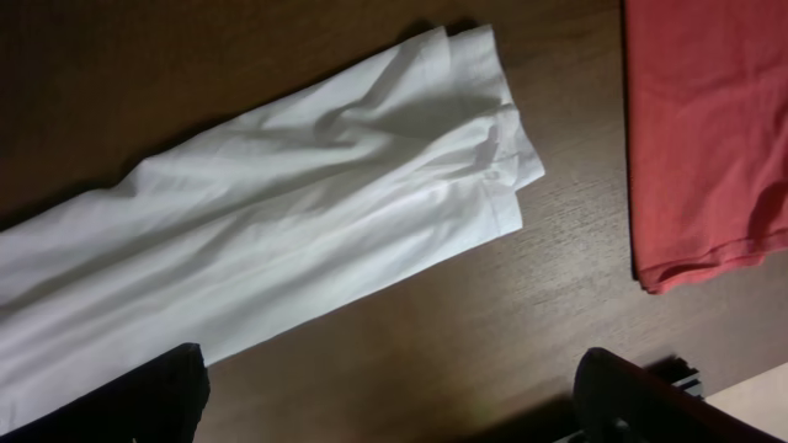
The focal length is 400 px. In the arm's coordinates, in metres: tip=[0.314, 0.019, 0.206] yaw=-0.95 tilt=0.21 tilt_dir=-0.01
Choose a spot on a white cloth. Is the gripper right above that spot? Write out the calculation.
White cloth: pixel (353, 182)
Going straight down, the gripper lands at: (357, 193)
Error right in the picture ~ -0.002 m
Error up in the picture ~ 0.008 m
Picture right, in the arm's axes = (cos(yaw), sin(yaw)) = (cos(-0.95), sin(-0.95)) = (0.582, -0.813)
Picture up, in the arm's axes = (-sin(yaw), cos(yaw)) = (0.813, 0.582)
Move = error right * picture right + error up * picture up = -0.002 * (0.582, -0.813) + 0.008 * (0.813, 0.582) = (0.005, 0.006) m
Target = tip + move = (0.314, 0.019) + (0.005, 0.006) = (0.319, 0.025) m
Distance to move = sqrt(0.005**2 + 0.006**2) = 0.008 m
Lined up (within 0.02 m)? 0.008 < 0.02, so yes
